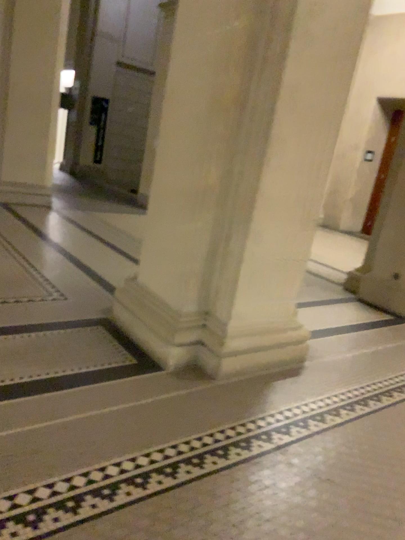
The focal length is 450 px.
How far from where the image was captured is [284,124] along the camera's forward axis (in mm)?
2270

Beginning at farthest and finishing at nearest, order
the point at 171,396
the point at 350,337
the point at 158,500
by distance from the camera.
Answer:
the point at 350,337
the point at 171,396
the point at 158,500

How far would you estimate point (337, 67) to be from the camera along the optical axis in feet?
7.74

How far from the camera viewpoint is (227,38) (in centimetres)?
217

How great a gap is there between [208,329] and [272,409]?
54 cm

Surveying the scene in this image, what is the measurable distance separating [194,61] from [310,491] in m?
2.03

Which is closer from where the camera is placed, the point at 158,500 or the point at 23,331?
the point at 158,500

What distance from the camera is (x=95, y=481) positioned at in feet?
5.06

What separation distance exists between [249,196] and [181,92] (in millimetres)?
666

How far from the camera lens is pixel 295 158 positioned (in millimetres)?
2387

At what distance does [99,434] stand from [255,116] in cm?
161

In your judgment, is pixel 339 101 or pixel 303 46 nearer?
pixel 303 46

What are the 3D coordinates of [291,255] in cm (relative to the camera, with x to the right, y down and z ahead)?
(52, -5, 262)

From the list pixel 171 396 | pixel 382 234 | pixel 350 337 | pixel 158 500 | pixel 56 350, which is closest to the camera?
pixel 158 500

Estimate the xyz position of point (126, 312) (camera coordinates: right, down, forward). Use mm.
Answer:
(-450, 288, 2713)

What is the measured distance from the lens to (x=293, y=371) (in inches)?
104

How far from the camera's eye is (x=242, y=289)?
2.45 m

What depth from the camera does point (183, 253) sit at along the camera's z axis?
7.99 feet

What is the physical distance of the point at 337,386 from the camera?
2.56 meters

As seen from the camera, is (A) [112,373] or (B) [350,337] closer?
(A) [112,373]

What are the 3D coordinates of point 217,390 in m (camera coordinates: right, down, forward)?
(0.08, 0.64, 2.28)

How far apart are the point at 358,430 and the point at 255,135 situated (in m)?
1.51

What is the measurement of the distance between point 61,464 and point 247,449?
731 mm
